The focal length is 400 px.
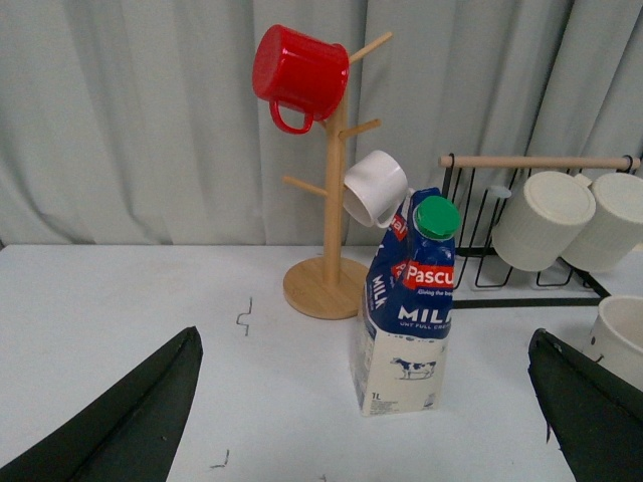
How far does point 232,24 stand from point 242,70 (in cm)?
4.9

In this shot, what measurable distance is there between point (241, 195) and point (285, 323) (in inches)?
7.76

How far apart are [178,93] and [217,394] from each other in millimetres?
341

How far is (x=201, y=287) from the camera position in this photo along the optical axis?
537 millimetres

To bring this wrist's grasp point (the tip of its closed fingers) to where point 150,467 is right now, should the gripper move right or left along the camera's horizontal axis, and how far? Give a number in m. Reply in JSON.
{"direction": "left", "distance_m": 0.042}

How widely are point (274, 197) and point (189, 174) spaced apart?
11.8cm

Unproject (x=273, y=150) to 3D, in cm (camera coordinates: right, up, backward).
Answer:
(-6.0, 12.3, -51.0)

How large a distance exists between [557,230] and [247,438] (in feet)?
1.204

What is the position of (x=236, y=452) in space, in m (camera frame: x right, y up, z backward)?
(-0.072, -0.175, -0.339)

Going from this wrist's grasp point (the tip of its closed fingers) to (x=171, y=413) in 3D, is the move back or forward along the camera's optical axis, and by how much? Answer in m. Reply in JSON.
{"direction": "back", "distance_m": 0.018}

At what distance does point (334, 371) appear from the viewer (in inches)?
16.46

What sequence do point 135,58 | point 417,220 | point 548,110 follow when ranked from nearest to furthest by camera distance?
point 417,220
point 135,58
point 548,110

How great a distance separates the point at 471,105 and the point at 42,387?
1.900ft

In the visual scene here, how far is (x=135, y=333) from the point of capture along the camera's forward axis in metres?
0.461

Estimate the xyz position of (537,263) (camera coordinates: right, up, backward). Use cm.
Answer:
(25.3, -1.9, -46.7)

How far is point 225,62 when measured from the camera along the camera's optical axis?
461mm

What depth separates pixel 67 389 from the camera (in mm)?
393

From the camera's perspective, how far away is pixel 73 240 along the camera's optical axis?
0.620 m

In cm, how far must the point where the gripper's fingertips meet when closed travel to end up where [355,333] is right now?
37.6

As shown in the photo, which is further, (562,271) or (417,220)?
(562,271)

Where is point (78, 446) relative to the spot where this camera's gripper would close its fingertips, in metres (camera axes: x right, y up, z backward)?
(-0.047, -0.010, 0.039)

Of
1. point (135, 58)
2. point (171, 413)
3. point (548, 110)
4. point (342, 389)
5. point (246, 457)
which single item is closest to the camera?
point (171, 413)

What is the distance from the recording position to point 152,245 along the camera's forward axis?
0.631 meters

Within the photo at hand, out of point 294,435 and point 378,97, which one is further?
point 378,97

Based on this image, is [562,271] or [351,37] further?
[562,271]

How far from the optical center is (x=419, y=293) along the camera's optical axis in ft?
0.934

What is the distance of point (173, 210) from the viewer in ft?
1.885
